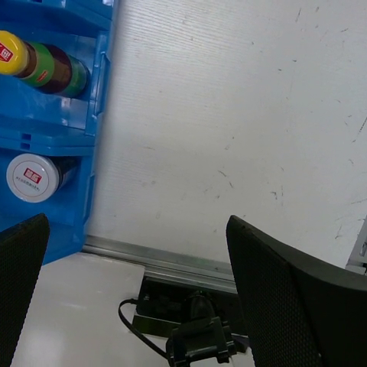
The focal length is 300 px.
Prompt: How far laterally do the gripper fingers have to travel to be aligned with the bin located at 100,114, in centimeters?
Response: left: 5.9

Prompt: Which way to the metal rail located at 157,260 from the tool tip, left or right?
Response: right

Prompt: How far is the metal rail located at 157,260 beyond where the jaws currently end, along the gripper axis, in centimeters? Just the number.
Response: 13.5

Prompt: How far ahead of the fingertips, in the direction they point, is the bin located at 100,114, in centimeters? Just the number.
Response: 23.6

